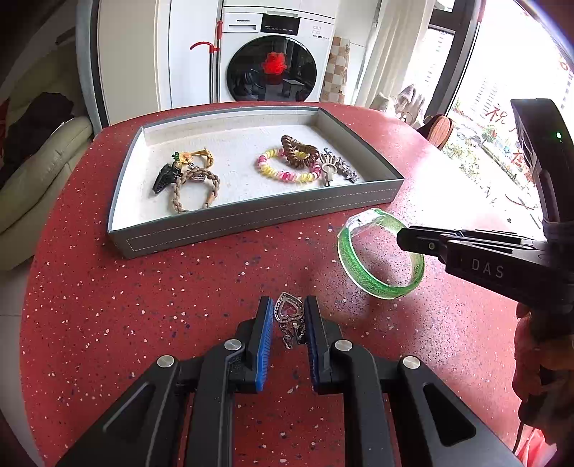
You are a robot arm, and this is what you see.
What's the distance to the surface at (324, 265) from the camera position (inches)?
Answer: ~7.1 inches.
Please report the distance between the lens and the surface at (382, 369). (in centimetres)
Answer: ~6.7 centimetres.
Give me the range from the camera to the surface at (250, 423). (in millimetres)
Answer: ~102 millimetres.
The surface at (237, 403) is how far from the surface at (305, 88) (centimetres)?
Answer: ~137.5 centimetres.
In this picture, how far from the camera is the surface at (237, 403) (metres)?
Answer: ~0.109 metres.
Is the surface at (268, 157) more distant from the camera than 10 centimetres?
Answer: Yes.
